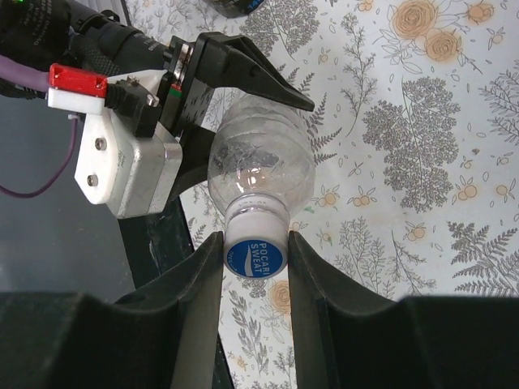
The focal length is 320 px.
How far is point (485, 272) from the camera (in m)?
0.291
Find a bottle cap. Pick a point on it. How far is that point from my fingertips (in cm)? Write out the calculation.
Where the fingertips would meet: pixel (256, 239), depth ≈ 14.9 cm
Bottle cap: pixel (256, 232), depth ≈ 13.1 cm
Ahead = object depth − fingertip depth = 13.1 − 14.9 = -1.8 cm
Right of the fingertips ≈ 0.0 cm
Down from the fingertips ≈ -0.5 cm
Distance = √(ahead² + right² + down²) = √((-1.8)² + 0.0² + (-0.5)²) = 1.9 cm
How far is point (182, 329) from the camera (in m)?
0.068
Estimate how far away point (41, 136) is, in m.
0.575
